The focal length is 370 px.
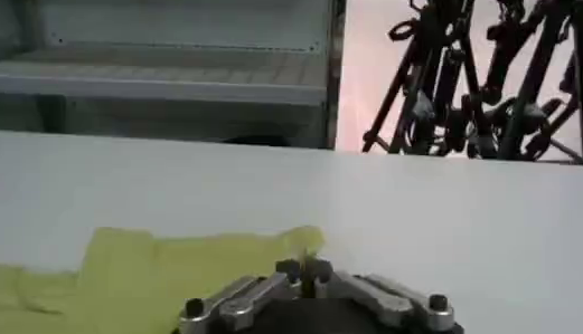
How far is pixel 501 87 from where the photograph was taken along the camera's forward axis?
87.8cm

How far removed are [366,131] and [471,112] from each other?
38.6 centimetres

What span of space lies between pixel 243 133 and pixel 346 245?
39.62 inches

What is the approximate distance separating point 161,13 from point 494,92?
0.931 meters

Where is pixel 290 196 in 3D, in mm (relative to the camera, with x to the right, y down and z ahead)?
(-1, 24, 301)

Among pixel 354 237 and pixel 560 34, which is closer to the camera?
pixel 354 237

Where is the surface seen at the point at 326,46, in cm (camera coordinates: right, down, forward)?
(10.1, -35.0, 110.0)

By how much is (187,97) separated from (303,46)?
0.428m

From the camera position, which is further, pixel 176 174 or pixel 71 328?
pixel 176 174

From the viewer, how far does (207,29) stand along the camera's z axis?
3.671 ft

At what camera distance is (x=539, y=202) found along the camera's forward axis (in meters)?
0.298

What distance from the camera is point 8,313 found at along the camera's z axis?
19.2 centimetres

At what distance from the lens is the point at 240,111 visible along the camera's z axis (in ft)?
3.888

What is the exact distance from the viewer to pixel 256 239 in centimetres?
24.7

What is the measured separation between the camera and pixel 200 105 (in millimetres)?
1187

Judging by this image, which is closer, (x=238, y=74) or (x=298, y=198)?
(x=298, y=198)

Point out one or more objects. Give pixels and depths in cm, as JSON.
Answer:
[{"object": "shirt", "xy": [158, 278], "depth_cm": 21.7}]

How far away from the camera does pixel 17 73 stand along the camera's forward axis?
0.892 m
